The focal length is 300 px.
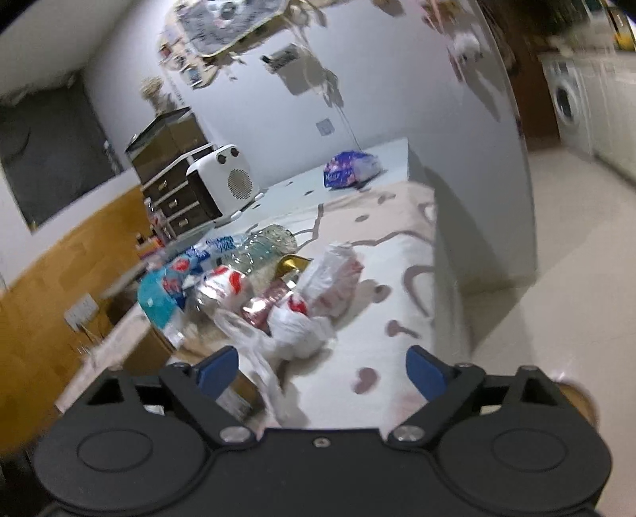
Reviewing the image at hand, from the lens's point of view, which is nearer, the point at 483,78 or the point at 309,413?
the point at 309,413

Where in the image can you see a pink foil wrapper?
[266,304]

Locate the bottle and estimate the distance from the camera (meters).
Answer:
[262,246], 0.396 meters

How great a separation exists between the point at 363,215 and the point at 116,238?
127.6 centimetres

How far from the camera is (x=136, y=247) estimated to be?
126.3cm

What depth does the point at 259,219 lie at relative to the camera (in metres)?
0.777

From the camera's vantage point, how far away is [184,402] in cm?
6.7

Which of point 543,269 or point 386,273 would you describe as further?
point 543,269

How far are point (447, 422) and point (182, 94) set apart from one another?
4.619ft

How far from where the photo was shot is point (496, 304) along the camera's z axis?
3.669 feet

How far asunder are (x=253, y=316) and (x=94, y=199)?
4.417 ft

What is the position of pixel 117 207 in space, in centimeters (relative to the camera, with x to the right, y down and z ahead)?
(-102.9, -33.9, 118.4)

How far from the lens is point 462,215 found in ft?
3.407

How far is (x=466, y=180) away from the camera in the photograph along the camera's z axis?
954 mm

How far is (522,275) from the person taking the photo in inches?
43.49

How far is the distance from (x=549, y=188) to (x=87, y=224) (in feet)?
9.070

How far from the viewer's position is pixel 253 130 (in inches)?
41.62

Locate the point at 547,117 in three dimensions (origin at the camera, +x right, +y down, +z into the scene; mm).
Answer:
(2257, -1609, 2035)

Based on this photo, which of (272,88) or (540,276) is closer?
(272,88)
